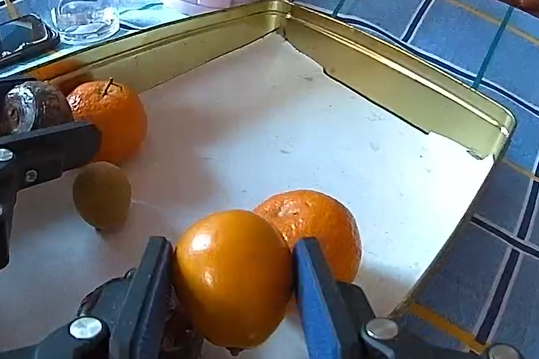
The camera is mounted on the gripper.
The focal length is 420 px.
To swap the small dark round fruit located at (102, 187) and the orange located at (233, 263), which way should someone at the camera slide the orange located at (233, 263), left or right? Answer: left
If a scanner moves across this frame right to left, which of the small dark round fruit located at (102, 187) or the orange located at (233, 263) gets scanned earlier? Answer: the orange
If the small dark round fruit located at (102, 187) and the orange located at (233, 263) were slid sideways until both sat on one line of sight from the camera, which would be hidden behind the other, the small dark round fruit located at (102, 187) or the orange located at (233, 263)? Answer: the small dark round fruit
First claim: the orange located at (233, 263) is not nearer the camera than the small dark round fruit located at (102, 187). Second claim: the small dark round fruit located at (102, 187) is not nearer the camera than the orange located at (233, 263). Which is accurate, the first claim or the second claim? Answer: the second claim
